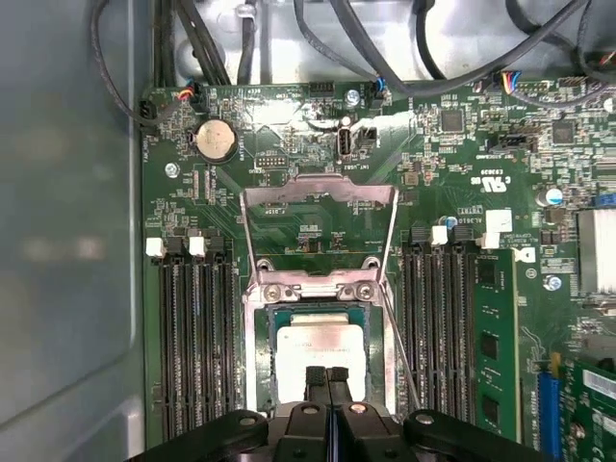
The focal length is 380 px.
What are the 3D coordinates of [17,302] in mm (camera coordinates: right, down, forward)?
(-88, 21, 115)

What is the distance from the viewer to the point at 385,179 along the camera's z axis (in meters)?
0.197

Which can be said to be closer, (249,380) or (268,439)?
(268,439)

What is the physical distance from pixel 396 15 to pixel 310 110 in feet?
0.252

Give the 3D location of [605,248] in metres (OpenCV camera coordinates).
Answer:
(0.148, 0.007, 0.186)

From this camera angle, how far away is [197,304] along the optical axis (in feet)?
0.635

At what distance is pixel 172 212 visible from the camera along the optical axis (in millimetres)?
197

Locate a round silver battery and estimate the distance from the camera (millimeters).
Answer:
[217,141], 192 millimeters

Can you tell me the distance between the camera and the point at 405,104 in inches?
7.81

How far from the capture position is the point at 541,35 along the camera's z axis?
18.1 centimetres

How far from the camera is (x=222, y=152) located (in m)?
0.192

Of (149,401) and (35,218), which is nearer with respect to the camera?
(35,218)

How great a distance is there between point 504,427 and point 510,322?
4.8 centimetres

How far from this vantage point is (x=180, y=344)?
0.194 meters

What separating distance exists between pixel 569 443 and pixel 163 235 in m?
0.220

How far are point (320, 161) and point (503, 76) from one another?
0.096m

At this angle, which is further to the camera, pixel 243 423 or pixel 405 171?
pixel 405 171

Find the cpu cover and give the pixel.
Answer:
[320, 189]

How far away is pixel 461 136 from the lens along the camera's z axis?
7.78 inches
